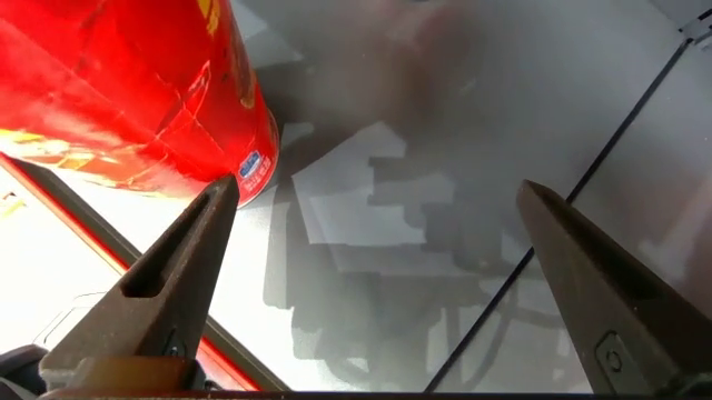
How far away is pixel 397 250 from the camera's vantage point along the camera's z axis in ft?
0.604

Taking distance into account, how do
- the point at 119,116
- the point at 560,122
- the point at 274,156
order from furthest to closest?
the point at 560,122 → the point at 274,156 → the point at 119,116

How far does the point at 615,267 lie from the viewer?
0.084 metres

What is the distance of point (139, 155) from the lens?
9.3cm

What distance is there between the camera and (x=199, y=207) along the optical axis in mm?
102

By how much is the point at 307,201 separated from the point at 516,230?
11.1 centimetres

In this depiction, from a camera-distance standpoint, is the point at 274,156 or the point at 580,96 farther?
the point at 580,96

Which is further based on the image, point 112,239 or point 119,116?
point 112,239

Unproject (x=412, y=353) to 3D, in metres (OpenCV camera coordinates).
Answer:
(0.028, 0.075, 0.175)

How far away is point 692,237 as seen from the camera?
0.203m

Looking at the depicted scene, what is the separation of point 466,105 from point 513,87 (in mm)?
31

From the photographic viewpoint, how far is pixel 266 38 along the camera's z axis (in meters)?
0.199

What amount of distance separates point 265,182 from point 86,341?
10.6 centimetres

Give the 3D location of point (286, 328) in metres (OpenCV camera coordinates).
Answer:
(-0.032, 0.061, 0.170)

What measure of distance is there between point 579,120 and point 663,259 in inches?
3.50

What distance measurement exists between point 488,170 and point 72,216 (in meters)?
0.209

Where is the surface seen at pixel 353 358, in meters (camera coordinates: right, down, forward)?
(0.000, 0.076, 0.171)

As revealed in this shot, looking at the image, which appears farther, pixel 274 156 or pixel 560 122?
pixel 560 122

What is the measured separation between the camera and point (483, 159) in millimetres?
199

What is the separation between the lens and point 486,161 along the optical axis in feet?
0.654

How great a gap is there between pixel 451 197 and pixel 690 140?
0.500ft

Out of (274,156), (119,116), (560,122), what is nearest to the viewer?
(119,116)

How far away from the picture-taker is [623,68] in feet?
0.720
